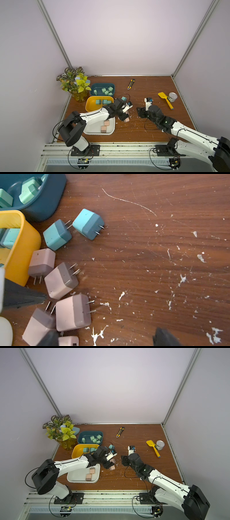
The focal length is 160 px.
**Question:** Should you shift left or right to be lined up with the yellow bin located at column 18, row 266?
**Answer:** Left

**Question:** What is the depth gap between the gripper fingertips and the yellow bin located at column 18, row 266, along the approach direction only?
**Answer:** 18.4 cm

